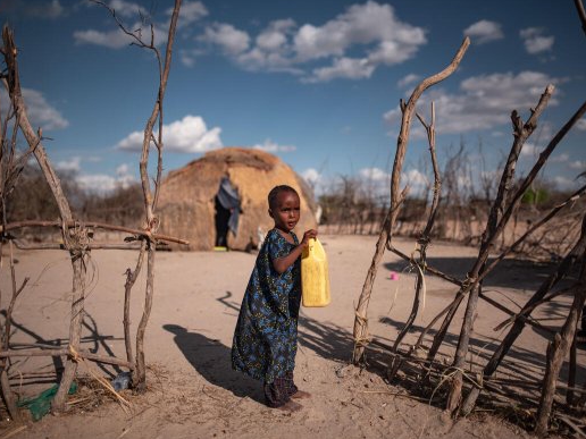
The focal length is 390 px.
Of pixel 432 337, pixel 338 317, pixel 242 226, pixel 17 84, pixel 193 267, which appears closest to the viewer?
pixel 17 84

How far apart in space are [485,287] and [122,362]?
15.8 feet

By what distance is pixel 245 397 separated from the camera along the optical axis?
8.60 feet

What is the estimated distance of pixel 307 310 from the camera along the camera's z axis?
15.6 ft

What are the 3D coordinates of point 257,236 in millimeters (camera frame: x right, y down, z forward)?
(-879, 417, 9602)

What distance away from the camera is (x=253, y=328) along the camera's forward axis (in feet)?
7.91

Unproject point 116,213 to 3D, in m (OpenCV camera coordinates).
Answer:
(-6.10, -0.20, 13.49)

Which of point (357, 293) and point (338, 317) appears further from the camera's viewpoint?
point (357, 293)

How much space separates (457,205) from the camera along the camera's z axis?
11137 mm

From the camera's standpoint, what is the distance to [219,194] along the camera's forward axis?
32.0 ft

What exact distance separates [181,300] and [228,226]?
15.9 feet

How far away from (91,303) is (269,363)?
353 centimetres

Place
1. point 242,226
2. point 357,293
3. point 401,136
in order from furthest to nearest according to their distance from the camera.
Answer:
1. point 242,226
2. point 357,293
3. point 401,136

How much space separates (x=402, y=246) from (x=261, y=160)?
176 inches

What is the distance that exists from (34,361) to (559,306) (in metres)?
5.28

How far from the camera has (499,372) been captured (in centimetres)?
279

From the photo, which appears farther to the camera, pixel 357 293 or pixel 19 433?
pixel 357 293

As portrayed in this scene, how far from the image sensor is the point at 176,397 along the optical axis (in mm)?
2583

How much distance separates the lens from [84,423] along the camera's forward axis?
2230 mm

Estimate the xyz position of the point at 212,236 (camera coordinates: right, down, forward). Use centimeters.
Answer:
(-201, 43, 983)

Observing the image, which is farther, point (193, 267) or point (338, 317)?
point (193, 267)

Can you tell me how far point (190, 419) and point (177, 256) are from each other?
675 centimetres

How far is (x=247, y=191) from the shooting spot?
9.73m
